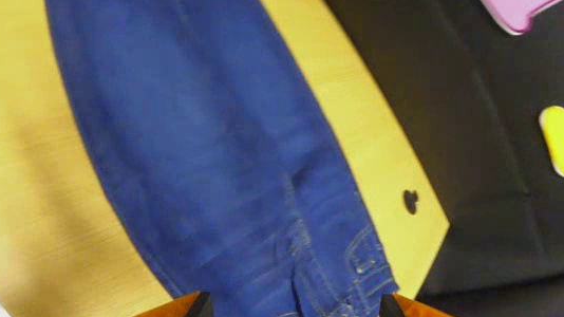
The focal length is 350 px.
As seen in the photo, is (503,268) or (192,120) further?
(503,268)

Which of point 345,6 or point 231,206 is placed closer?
point 231,206

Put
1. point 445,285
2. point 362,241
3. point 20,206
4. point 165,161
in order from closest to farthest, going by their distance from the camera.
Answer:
point 20,206, point 165,161, point 362,241, point 445,285

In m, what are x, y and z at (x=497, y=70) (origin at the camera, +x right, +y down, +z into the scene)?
(0.362, -0.167, 0.466)

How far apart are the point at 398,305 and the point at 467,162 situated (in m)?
0.576

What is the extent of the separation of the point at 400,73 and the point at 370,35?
0.108 meters

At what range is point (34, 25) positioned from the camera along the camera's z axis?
0.789 feet

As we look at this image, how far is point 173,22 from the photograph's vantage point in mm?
367

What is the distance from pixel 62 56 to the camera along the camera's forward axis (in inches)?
10.17

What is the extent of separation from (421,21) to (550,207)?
47.6cm

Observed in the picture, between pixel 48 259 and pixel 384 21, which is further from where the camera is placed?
pixel 384 21

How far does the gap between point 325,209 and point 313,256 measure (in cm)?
7.9

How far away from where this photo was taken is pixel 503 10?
402 millimetres

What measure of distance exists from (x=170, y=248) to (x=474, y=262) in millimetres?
703

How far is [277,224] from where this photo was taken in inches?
14.26

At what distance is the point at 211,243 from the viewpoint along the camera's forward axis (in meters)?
0.301

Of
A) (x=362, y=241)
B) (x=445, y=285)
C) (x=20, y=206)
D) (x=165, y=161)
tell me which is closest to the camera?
(x=20, y=206)

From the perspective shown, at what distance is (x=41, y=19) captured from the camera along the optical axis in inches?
9.73

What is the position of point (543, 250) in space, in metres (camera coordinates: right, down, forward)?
(0.550, 0.229, 0.534)

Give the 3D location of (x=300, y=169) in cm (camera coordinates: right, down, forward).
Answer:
(2.3, 1.6, 42.8)

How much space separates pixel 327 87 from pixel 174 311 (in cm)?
51.0

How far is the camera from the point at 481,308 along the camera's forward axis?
2.021 feet

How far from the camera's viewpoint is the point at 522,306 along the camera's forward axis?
54.1 centimetres
